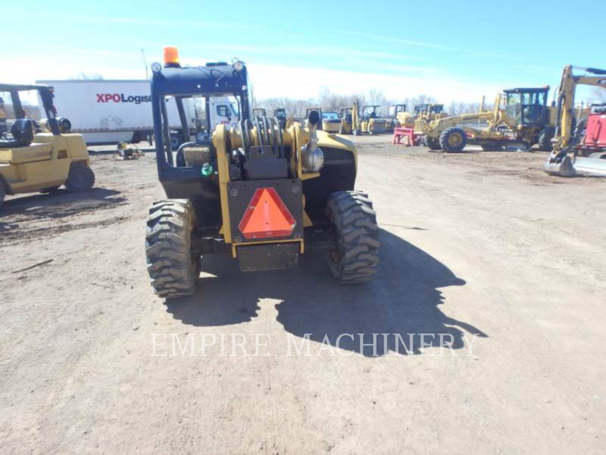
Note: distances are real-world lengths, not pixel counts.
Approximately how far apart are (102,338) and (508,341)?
353cm

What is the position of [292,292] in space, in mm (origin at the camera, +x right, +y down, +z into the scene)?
(-114, 716, 4402)

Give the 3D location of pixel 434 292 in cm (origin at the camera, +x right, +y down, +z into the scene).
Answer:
(144, 70, 433)

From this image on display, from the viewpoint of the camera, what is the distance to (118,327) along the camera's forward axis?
12.3 feet

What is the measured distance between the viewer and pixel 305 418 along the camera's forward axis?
2568mm

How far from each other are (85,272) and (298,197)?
319cm

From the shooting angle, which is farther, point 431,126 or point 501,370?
point 431,126

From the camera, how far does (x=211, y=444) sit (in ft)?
7.78

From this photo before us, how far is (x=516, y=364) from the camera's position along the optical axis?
3.04m

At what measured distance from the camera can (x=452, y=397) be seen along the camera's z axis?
2717 mm

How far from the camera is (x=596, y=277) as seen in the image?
4.66m

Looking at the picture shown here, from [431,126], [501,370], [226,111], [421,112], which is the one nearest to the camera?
[501,370]

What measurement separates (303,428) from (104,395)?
145cm

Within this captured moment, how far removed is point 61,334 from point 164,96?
2.68 meters

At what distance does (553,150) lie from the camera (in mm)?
13508

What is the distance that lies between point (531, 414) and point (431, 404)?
0.61m

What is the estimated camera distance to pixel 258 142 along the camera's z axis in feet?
12.8

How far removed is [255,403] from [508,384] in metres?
1.80

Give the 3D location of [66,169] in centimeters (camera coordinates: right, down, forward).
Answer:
(-616, -151, 1034)

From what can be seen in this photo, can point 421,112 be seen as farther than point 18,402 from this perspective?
Yes

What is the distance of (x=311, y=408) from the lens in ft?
8.72

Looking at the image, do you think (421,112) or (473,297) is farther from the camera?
(421,112)

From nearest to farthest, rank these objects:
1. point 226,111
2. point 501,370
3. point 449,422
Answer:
point 449,422, point 501,370, point 226,111
